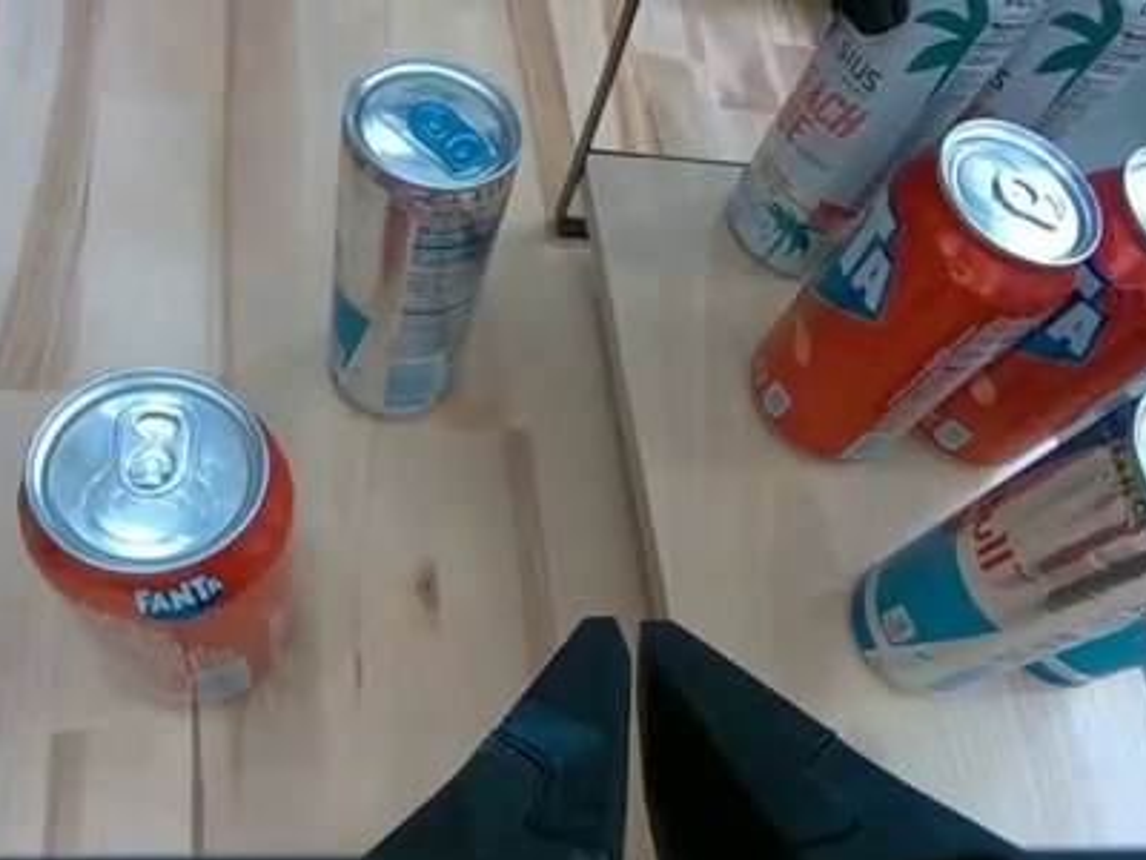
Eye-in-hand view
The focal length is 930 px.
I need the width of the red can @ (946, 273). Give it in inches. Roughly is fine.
around 2 in
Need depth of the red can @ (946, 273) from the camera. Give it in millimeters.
around 269 mm
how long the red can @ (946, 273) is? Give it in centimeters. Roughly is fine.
around 13 cm
